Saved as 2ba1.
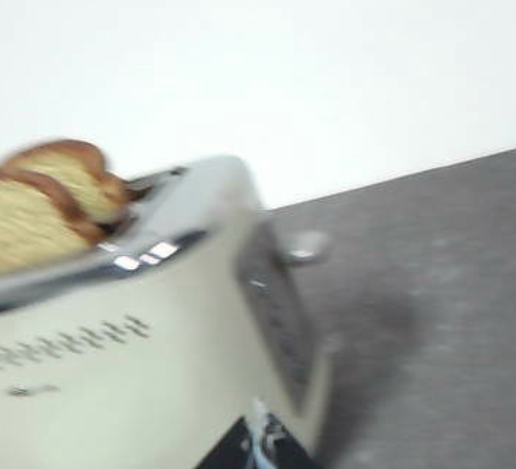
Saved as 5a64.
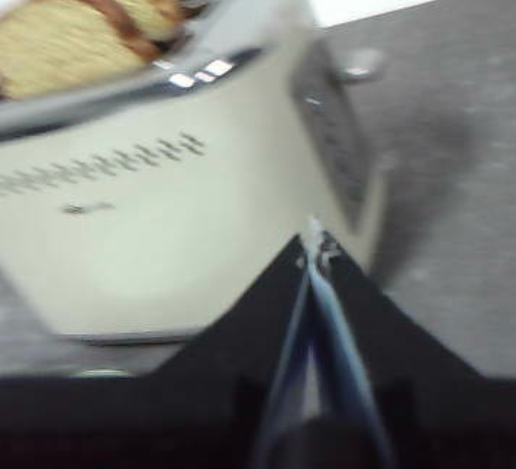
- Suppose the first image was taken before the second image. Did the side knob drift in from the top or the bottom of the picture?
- The bottom
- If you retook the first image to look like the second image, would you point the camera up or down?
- Down
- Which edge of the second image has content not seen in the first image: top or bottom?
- Bottom
